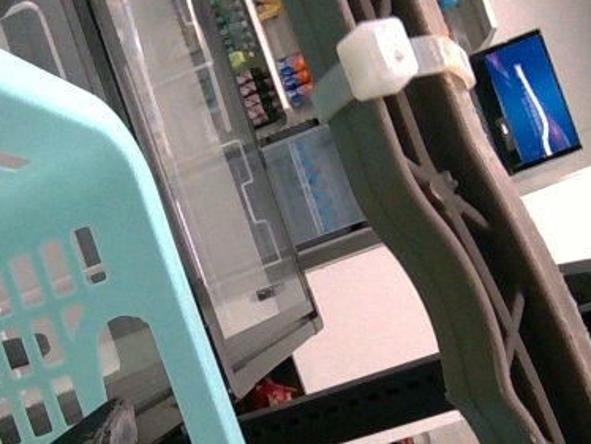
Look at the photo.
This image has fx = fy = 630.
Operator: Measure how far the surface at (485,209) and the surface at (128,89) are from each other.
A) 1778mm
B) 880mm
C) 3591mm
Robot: B) 880mm
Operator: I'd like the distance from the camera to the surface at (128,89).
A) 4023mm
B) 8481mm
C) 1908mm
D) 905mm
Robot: D) 905mm
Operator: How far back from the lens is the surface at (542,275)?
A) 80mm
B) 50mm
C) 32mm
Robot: A) 80mm
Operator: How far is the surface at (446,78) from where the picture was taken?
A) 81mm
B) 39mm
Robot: A) 81mm
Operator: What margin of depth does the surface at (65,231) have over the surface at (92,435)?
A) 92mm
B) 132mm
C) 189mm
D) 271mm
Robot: C) 189mm
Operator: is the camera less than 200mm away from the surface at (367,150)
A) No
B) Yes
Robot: B) Yes
